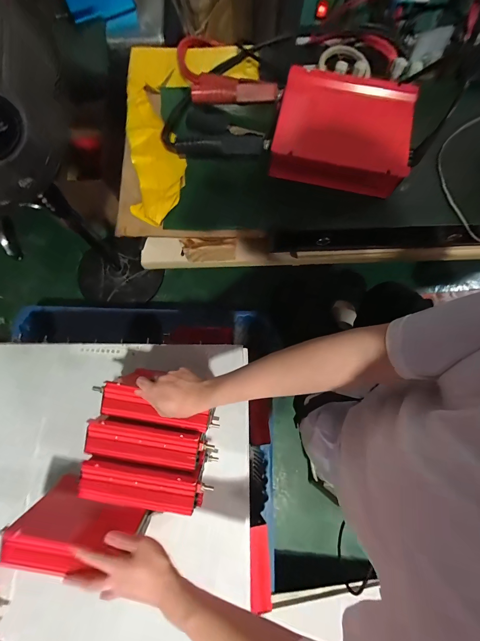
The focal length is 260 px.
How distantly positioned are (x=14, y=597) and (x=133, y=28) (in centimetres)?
135.3

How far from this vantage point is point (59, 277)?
134.7 centimetres

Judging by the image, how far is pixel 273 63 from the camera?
0.59m

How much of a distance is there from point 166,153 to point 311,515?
1186mm

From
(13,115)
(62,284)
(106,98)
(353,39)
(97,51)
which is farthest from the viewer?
(62,284)

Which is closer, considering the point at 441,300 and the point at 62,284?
the point at 441,300

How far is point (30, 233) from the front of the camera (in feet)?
4.09

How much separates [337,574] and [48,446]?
3.255 feet

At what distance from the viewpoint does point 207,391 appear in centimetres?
44.3

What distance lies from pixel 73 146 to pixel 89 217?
272 mm

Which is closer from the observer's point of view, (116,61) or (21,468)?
(21,468)

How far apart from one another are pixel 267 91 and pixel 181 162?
0.570 feet

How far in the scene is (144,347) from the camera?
66.1 centimetres

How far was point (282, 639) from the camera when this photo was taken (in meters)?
0.33

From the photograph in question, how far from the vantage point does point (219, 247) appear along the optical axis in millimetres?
470

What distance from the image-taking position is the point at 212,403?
438 millimetres

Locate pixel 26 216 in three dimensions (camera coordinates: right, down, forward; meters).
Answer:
(-0.986, -0.481, 1.213)

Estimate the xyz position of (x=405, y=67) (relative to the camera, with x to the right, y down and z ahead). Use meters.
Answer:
(0.281, -0.429, 0.446)

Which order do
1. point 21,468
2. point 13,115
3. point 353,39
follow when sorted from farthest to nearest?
point 21,468 > point 353,39 > point 13,115

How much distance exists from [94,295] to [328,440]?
114.6 cm

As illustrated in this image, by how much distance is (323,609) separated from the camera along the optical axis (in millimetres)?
788

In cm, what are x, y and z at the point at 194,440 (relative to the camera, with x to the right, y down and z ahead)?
(-8.1, 21.4, 47.0)

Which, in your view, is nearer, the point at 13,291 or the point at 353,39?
the point at 353,39
